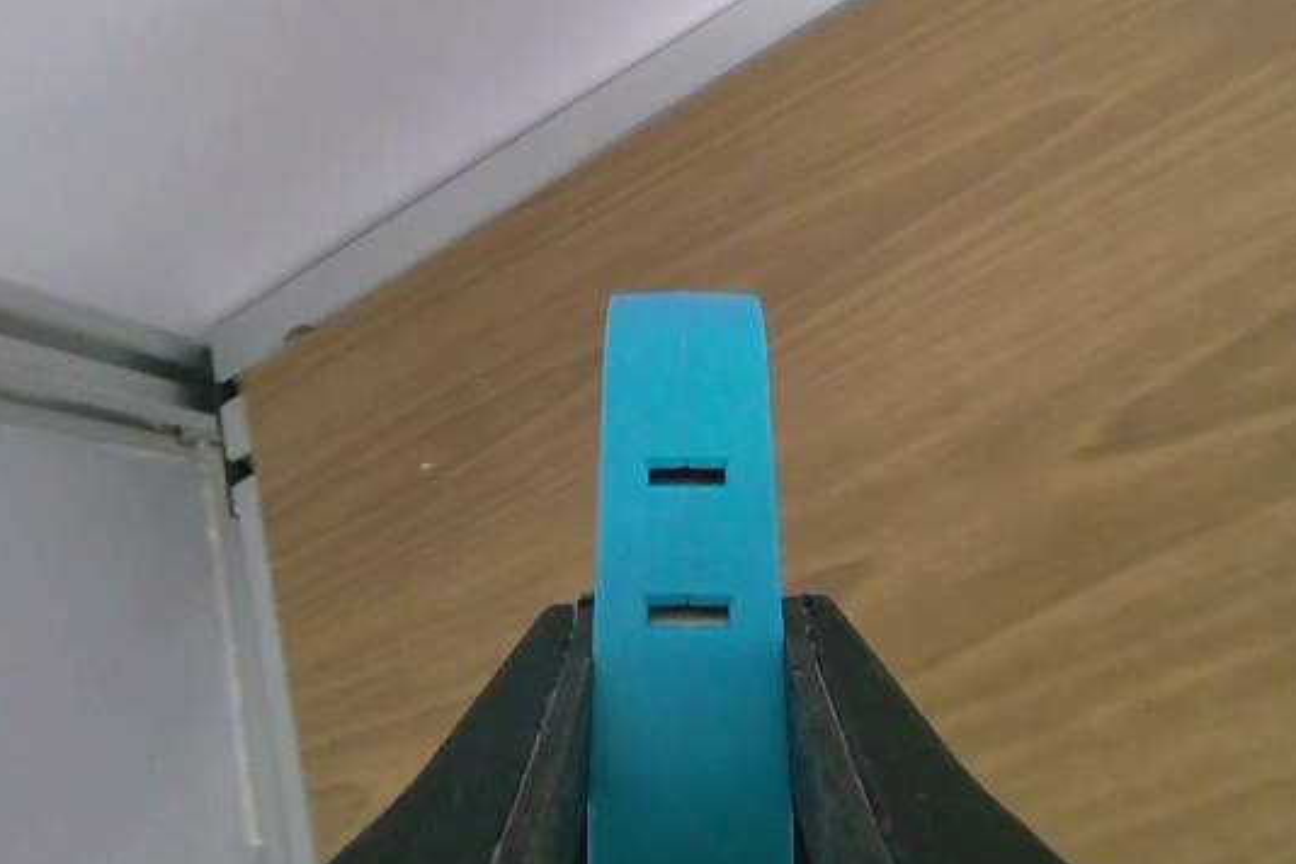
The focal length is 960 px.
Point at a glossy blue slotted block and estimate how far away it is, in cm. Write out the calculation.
Pixel: (692, 782)
Endpoints: (595, 592), (780, 592)
Span in the image = 780 - 595 = 185 px
Physical span: about 1.6 cm
Distance = focal length * physical span / span in the image = 960 * 1.6 / 185 = 8.3 cm
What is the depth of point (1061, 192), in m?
0.21
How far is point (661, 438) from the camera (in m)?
0.09
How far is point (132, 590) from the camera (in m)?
0.29
